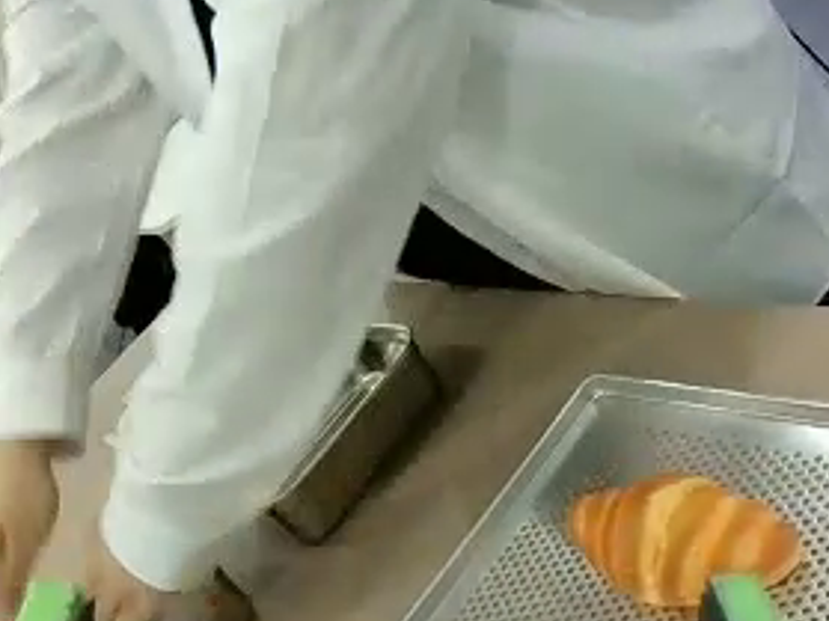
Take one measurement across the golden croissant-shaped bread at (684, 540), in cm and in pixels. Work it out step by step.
True size ~ 6.5 cm
Endpoints: (684, 476), (684, 604)
Apparent size = 604 - 476 = 128 px
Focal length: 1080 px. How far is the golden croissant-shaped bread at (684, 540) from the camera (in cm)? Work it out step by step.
Depth = focal length * true size / apparent size = 1080 * 6.5 / 128 = 54.8 cm
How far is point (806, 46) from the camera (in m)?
2.69
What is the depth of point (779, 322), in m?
0.65
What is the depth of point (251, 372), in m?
0.53
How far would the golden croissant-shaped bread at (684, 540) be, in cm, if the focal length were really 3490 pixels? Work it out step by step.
Depth = focal length * true size / apparent size = 3490 * 6.5 / 128 = 177.2 cm
